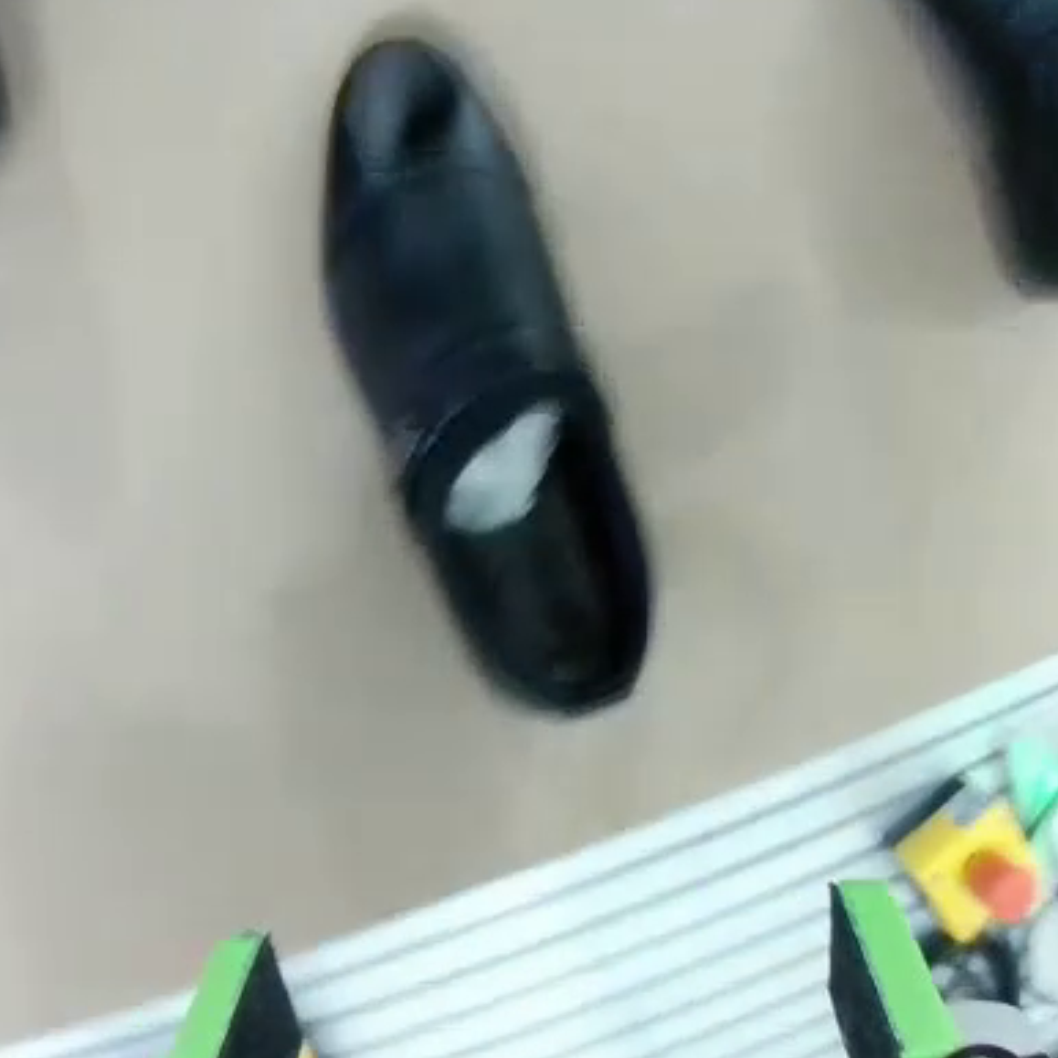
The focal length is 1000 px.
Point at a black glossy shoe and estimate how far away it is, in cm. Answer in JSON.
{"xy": [448, 311], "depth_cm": 33.9}
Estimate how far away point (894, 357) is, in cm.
43.3
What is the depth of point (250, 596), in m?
0.411
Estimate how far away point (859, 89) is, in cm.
39.6
